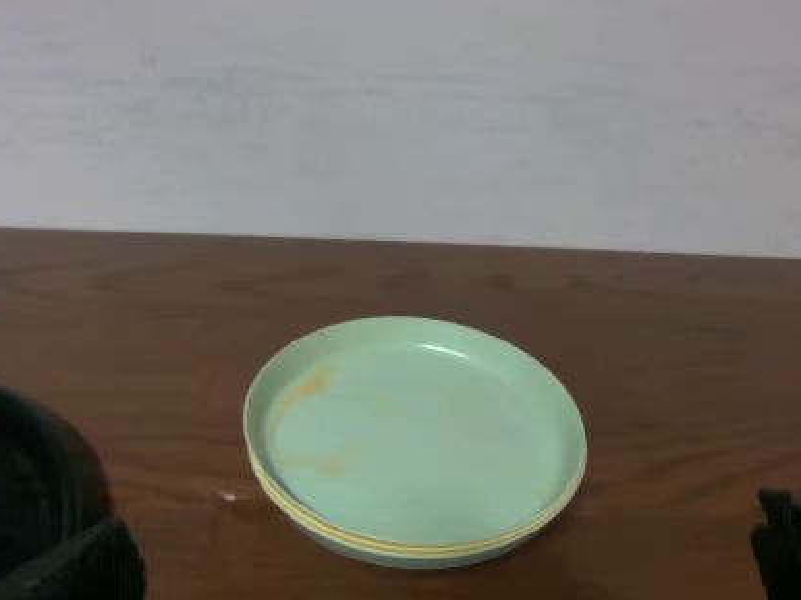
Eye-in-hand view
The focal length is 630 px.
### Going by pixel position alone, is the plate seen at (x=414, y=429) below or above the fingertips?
In the photo, the plate seen at (x=414, y=429) is above the fingertips.

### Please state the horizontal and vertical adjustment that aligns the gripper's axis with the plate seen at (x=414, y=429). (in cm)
The gripper should go 1.2cm left and 12.8cm down.

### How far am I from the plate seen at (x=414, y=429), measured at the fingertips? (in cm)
Distance is 26.2cm.

